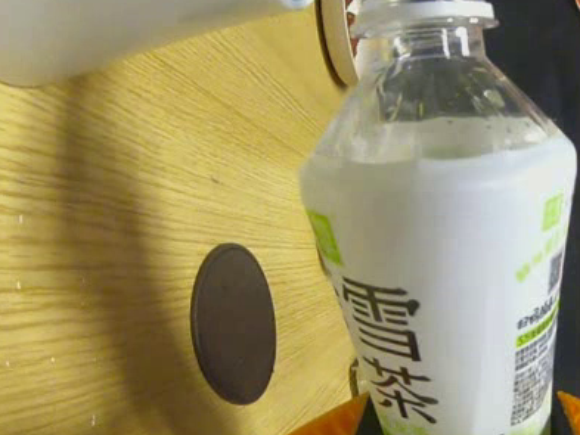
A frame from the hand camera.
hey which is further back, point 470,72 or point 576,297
point 576,297
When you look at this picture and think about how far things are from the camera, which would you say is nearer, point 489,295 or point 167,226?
point 489,295
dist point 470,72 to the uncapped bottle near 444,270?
43 millimetres
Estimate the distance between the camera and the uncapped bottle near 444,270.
80 millimetres
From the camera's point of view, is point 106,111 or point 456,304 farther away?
point 106,111
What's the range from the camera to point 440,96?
81 millimetres
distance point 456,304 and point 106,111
188 millimetres
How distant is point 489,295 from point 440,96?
43 millimetres
